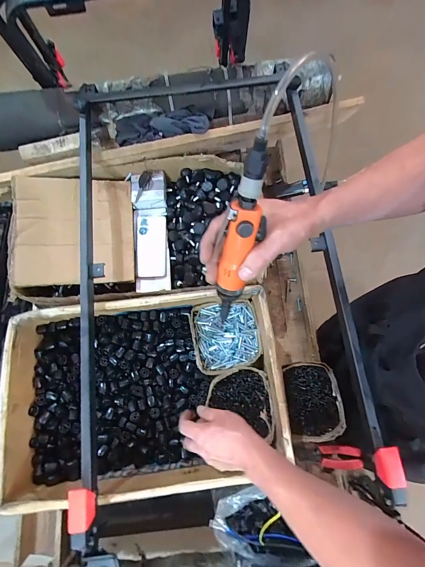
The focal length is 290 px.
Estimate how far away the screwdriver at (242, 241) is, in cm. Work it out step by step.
Edge pixels: (261, 136), (224, 321)
Real size across the line of sight: about 23.5 cm
Size in pixels = sqrt((261 - 224)^2 + (321 - 136)^2) = 189 px
Distance = focal length * real size / size in pixels = 290 * 23.5 / 189 = 36.1 cm
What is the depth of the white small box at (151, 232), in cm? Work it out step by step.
Edge pixels: (145, 171), (155, 292)
Real size across the line of sight: about 30.4 cm
Size in pixels = sqrt((155 - 145)^2 + (292 - 171)^2) = 121 px
Distance = focal length * real size / size in pixels = 290 * 30.4 / 121 = 72.9 cm
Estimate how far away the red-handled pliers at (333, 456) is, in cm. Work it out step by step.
Edge pixels: (295, 454), (363, 460)
Real size across the line of sight: about 15.7 cm
Size in pixels = sqrt((363 - 295)^2 + (460 - 454)^2) = 68 px
Distance = focal length * real size / size in pixels = 290 * 15.7 / 68 = 67.0 cm
